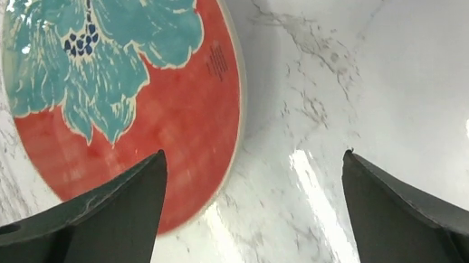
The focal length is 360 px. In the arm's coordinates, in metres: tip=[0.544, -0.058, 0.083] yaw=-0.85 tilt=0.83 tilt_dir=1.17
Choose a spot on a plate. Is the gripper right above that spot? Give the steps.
Plate: pixel (124, 69)
Going straight down, the gripper lands at: (303, 134)
Gap right in the picture: about -0.124 m
Gap up in the picture: about 0.039 m
Picture right, in the arm's axes = (cos(yaw), sin(yaw)) = (cos(-0.85), sin(-0.85)) = (0.660, -0.751)
Picture up, in the arm's axes = (-sin(yaw), cos(yaw)) = (0.751, 0.660)
Move = gap right * picture right + gap up * picture up = -0.124 * (0.660, -0.751) + 0.039 * (0.751, 0.660) = (-0.053, 0.119) m
Target = tip + move = (0.544, -0.058) + (-0.053, 0.119) = (0.491, 0.061) m
Length of the move = sqrt((-0.053)^2 + 0.119^2) = 0.130 m
Lined up (within 0.02 m)? 0.130 >= 0.02, so no
